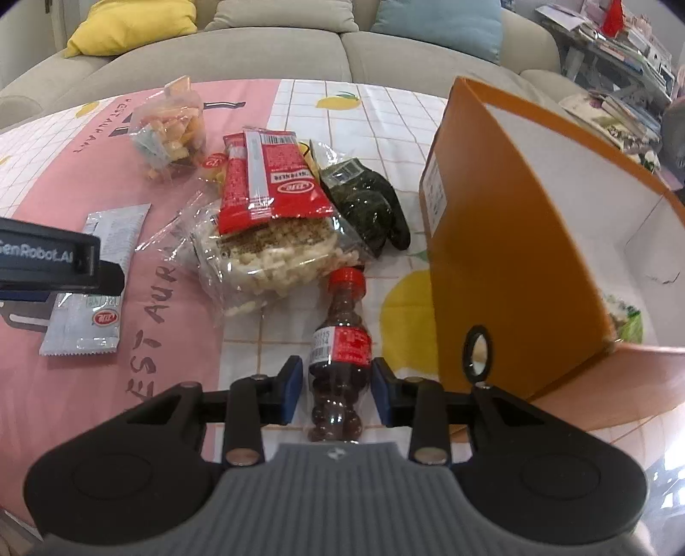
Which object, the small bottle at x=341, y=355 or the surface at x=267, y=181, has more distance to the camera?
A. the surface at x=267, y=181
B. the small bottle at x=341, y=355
A.
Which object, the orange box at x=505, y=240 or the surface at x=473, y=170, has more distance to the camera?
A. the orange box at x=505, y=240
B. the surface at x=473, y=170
B.
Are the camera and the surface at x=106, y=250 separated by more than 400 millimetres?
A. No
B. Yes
A.
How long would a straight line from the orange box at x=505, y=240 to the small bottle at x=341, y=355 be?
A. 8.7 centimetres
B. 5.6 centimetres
A.
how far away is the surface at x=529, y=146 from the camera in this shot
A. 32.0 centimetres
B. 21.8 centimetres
B.
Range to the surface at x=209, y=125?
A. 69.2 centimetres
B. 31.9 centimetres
B.
